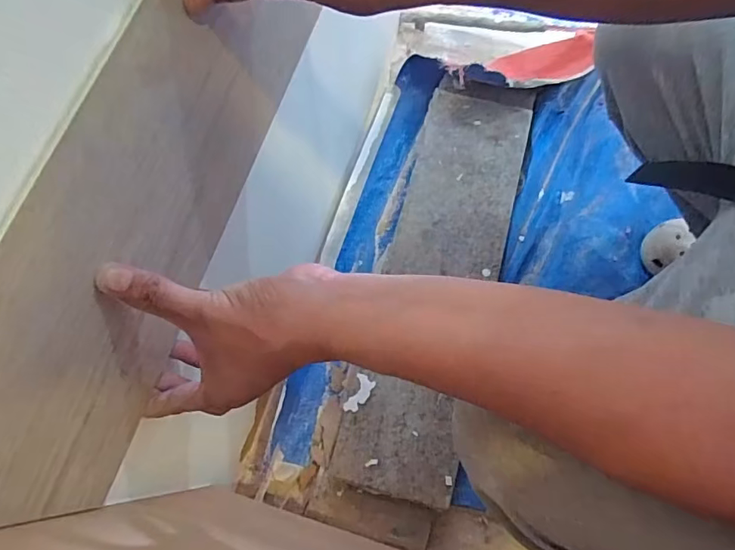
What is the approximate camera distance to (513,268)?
2.298 feet

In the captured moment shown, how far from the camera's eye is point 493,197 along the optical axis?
0.702 meters

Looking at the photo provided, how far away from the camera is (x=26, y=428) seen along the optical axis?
9.51 inches

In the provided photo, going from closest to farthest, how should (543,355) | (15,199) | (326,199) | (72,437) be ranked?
1. (15,199)
2. (543,355)
3. (72,437)
4. (326,199)

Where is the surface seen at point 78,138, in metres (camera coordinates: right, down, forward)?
(-0.133, -0.063, 0.228)

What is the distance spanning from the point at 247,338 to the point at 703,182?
1.118 feet

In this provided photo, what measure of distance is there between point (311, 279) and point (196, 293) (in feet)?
0.213

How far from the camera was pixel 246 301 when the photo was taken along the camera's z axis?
27.6 centimetres

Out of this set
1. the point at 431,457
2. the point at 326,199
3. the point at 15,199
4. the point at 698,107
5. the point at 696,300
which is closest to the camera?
the point at 15,199

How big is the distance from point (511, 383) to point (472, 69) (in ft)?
1.828

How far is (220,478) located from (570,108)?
2.380 ft

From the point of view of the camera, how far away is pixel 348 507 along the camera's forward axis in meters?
0.592

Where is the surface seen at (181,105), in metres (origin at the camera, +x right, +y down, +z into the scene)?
(-0.112, -0.102, 0.298)

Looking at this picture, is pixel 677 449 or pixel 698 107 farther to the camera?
pixel 698 107

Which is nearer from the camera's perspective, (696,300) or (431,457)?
(696,300)

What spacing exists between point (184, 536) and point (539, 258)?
556 millimetres

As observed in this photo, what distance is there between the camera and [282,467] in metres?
0.607

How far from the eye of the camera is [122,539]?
290 millimetres

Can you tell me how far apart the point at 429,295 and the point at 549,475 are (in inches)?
5.01

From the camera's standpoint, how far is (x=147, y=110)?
26.6cm

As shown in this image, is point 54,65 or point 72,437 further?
point 54,65

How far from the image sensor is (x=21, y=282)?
21.9 centimetres

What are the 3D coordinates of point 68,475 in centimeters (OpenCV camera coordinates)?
(-17.5, 11.8, 29.0)
